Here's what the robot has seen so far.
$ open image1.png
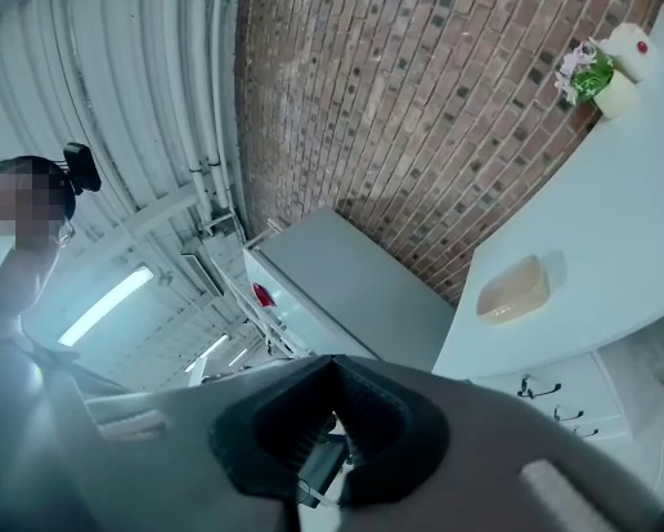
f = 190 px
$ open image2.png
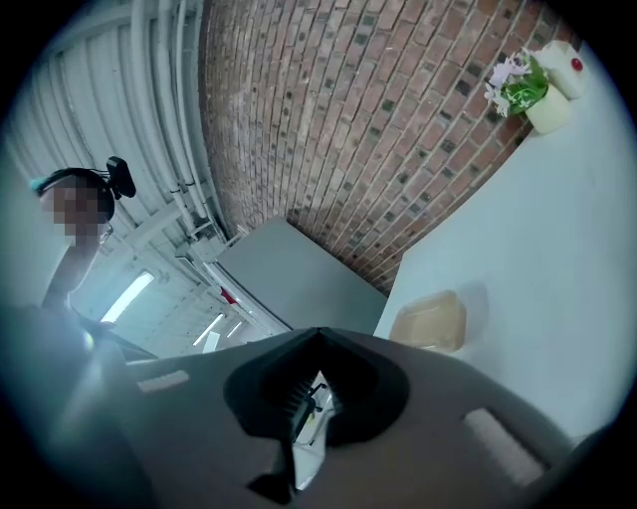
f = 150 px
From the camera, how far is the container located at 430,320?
Roughly 246 mm.
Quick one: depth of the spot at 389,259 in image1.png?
Roughly 971 mm.
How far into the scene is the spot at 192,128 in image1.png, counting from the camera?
Roughly 1047 mm.
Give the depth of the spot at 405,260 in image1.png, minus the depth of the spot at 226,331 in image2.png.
-2703 mm.
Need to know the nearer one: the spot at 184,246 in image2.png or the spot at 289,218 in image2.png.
The spot at 289,218 in image2.png.
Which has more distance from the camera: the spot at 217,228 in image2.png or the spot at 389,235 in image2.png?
The spot at 217,228 in image2.png.
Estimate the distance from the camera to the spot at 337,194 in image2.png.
Roughly 685 mm.
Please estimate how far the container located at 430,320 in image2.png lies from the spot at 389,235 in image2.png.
Roughly 488 mm.
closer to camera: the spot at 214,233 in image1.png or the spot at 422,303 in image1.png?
The spot at 422,303 in image1.png.
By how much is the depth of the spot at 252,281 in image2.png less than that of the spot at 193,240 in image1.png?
1259 mm.
